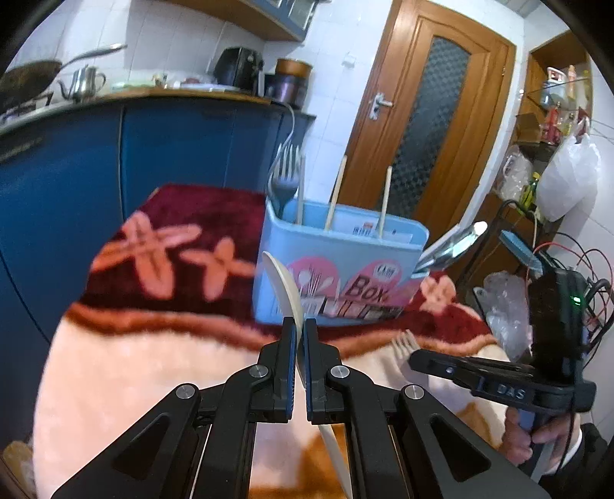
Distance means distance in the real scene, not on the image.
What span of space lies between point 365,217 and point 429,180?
4.286ft

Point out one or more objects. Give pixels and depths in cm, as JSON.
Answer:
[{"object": "white plastic spoon", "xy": [282, 284], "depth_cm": 12.4}, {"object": "wooden door", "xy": [434, 115], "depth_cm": 102.9}, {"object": "metal spoon", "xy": [449, 246], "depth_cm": 23.6}]

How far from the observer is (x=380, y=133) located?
3.870 feet

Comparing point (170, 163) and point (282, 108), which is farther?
point (282, 108)

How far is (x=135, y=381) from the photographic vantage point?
135 millimetres

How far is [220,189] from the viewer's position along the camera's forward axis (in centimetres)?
44.7

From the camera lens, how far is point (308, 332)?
10.6cm

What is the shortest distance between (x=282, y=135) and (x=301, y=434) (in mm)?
1276

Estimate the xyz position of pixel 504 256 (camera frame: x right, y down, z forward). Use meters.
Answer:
(0.716, -0.024, 0.612)

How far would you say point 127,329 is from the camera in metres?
0.166

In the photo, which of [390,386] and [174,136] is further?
[174,136]

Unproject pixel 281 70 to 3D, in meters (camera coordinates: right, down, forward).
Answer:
(-0.120, -1.127, 1.049)

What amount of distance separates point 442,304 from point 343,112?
4.522 feet

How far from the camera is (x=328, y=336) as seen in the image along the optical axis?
23.2 cm

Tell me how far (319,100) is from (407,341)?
5.020 feet

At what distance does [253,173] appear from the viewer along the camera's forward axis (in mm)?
1089

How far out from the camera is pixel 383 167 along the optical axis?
1286 mm

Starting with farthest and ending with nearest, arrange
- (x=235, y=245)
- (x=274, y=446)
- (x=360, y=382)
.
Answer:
(x=235, y=245) → (x=274, y=446) → (x=360, y=382)
